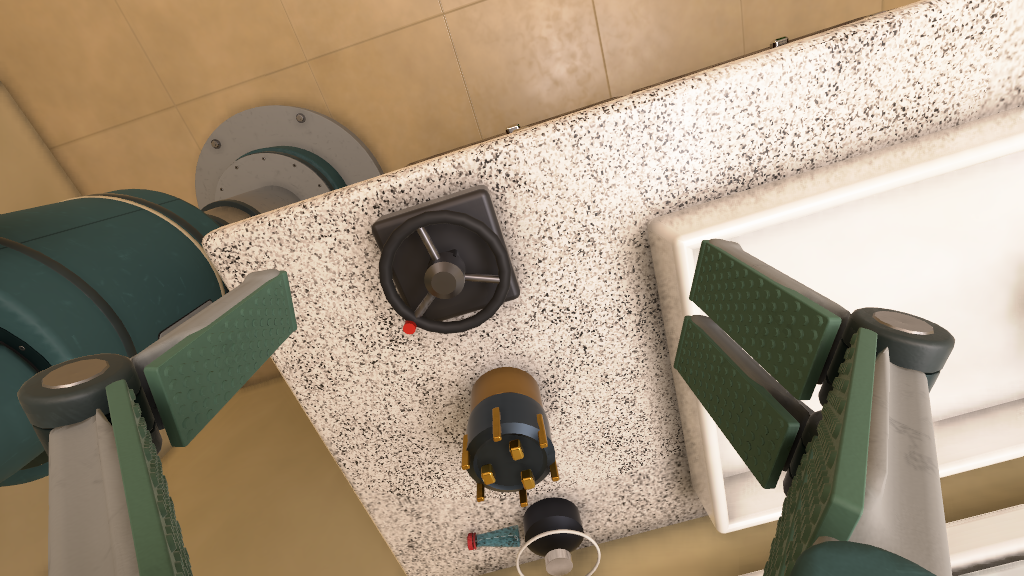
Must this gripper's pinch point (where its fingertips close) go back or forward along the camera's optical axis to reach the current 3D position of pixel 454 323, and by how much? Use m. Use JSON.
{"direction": "forward", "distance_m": 0.230}

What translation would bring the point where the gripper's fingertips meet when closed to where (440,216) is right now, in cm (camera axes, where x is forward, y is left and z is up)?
(18.7, 5.4, 6.8)

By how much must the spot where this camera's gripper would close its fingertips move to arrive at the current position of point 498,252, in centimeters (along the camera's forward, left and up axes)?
(20.2, 0.5, 3.8)

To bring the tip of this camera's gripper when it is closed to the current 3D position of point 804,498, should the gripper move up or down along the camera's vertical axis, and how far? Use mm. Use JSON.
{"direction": "down", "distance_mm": 32}

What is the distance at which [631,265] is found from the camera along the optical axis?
47.2cm

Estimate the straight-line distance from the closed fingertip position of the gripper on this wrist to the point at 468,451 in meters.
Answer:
0.298

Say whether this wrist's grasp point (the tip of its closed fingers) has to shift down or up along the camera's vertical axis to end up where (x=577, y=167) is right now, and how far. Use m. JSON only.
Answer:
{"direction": "up", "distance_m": 0.129}

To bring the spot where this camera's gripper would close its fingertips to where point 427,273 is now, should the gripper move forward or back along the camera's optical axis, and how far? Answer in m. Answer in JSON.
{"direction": "forward", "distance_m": 0.196}

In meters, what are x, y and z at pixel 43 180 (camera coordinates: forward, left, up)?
(1.170, 1.304, 0.299)

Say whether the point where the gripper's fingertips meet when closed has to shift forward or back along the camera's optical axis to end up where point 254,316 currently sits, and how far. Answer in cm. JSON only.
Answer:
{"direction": "back", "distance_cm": 3.0}

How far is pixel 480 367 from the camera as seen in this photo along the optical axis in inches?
20.14

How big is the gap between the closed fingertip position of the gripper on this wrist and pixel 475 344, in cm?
33.1

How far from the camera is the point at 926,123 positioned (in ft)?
1.416

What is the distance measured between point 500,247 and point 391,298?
0.112 m

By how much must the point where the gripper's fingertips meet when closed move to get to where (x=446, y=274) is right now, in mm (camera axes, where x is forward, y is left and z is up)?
(192, 50, 18)

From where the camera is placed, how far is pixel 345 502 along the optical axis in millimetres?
880

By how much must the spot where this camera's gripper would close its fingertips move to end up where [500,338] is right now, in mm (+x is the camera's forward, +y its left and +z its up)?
(322, 6, -53)

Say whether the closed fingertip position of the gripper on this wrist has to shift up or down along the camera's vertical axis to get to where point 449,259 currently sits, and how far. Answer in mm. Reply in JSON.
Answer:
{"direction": "up", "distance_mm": 32}

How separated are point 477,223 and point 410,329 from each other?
11.9 cm

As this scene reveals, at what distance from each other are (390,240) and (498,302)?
0.369 ft
